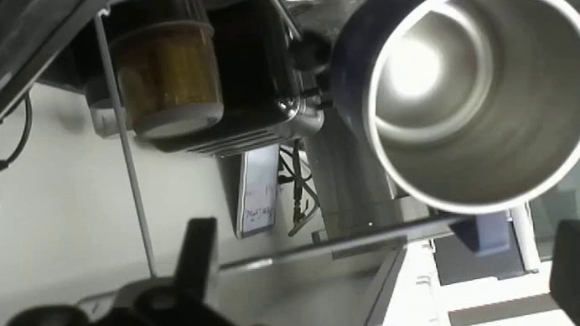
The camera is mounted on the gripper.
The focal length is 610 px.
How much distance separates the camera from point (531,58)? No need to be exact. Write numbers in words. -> eleven inches
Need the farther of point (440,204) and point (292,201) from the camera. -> point (292,201)
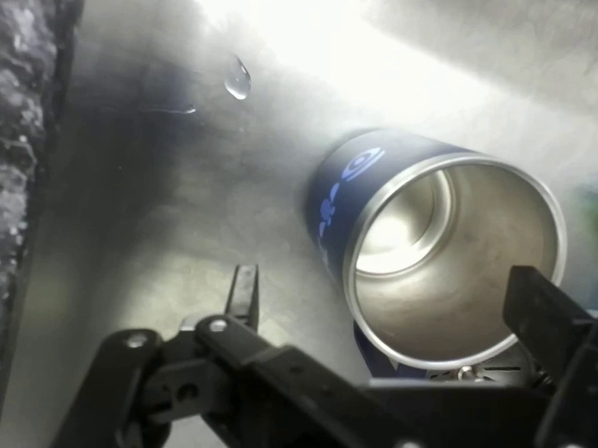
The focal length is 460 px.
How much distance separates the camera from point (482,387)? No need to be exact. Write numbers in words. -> four inches
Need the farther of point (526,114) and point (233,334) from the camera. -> point (526,114)
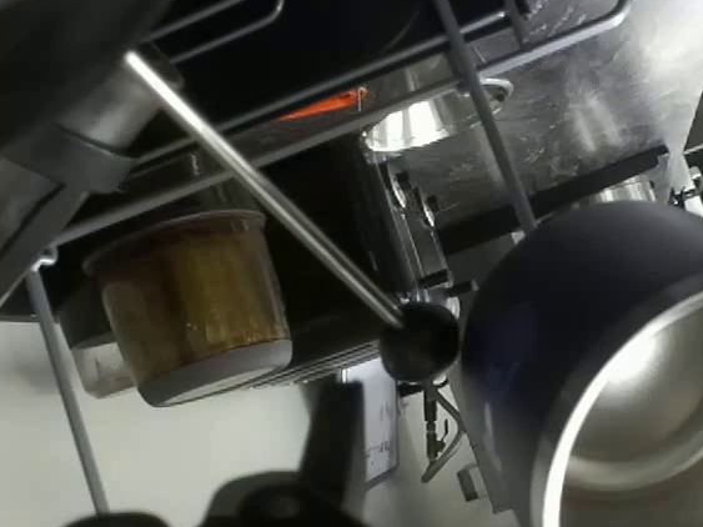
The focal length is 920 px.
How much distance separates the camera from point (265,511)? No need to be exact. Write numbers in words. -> four inches
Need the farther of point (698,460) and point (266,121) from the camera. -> point (266,121)
